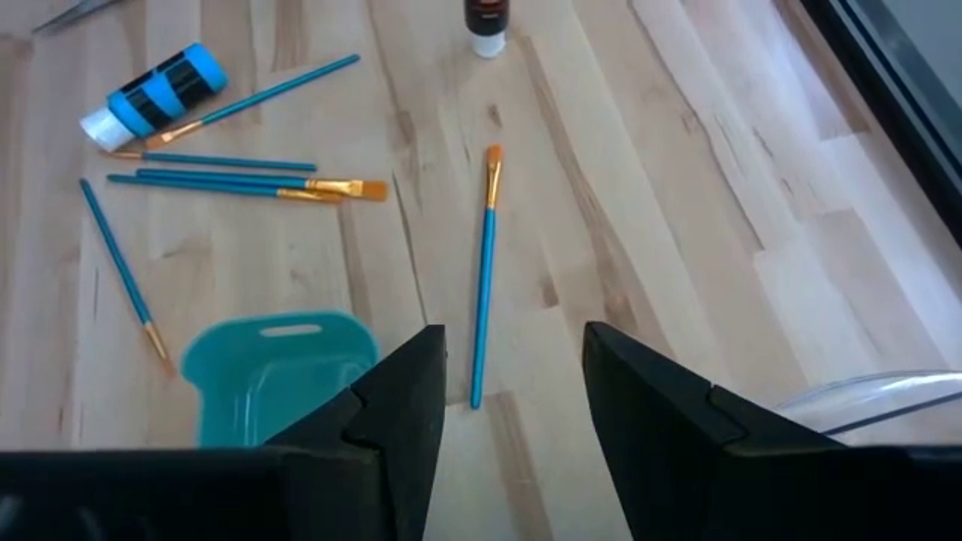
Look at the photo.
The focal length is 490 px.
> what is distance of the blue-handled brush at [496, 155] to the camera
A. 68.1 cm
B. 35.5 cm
B.
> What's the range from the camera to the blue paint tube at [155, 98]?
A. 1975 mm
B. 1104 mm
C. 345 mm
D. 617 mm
C.
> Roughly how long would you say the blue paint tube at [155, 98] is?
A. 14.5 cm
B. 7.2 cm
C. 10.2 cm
C.
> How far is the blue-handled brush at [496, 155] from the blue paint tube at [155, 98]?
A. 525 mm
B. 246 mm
B.
